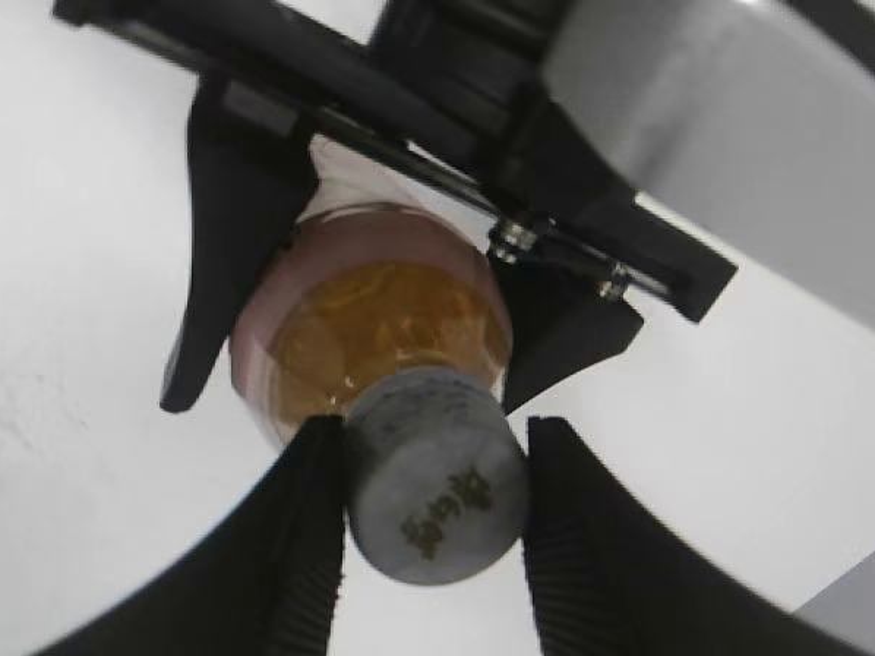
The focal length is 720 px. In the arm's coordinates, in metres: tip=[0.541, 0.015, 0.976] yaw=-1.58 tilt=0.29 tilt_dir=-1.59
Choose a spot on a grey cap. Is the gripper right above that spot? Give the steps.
Grey cap: at (439, 500)
Spot straight below the gripper: (438, 474)
Gap right in the picture ≈ -0.005 m
Gap up in the picture ≈ 0.008 m, after correcting for the viewing angle (in raw pixels, the point is below the landing spot)
Picture right, in the arm's axes = (cos(yaw), sin(yaw)) = (cos(-1.58), sin(-1.58)) = (-0.009, -1.000)
Picture up, in the arm's axes = (-sin(yaw), cos(yaw)) = (1.000, -0.009)
Move = gap right × picture right + gap up × picture up = -0.005 × (-0.009, -1.000) + 0.008 × (1.000, -0.009) = (0.008, 0.005) m
Goal = tip + move = (0.541, 0.015) + (0.008, 0.005) = (0.549, 0.020) m
Length of the move = √(0.008² + 0.005²) = 0.009 m
Lined up (within 0.02 m)? 0.009 < 0.02, so yes
